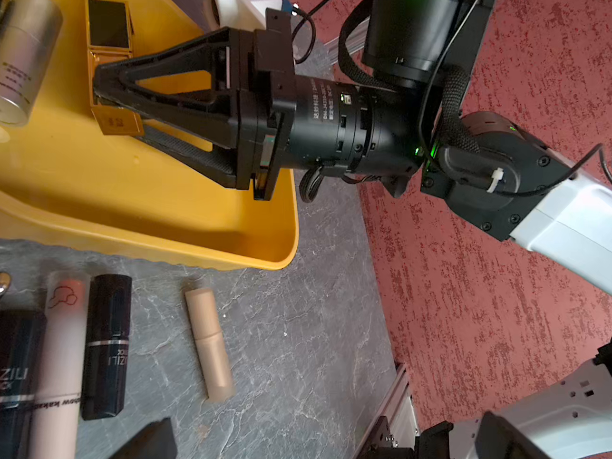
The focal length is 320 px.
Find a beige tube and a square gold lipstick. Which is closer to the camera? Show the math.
Beige tube: at (208, 346), depth: about 24.9 cm
Square gold lipstick: at (110, 30), depth: about 19.2 cm
Compare the depths: 19.2 < 24.9
Closer: square gold lipstick
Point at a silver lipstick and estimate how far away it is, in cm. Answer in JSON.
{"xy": [16, 53], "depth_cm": 16.6}
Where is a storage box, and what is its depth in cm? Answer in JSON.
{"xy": [71, 227], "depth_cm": 13.4}
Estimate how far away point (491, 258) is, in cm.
68.6
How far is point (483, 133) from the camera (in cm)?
19.6
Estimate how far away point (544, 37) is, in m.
0.63
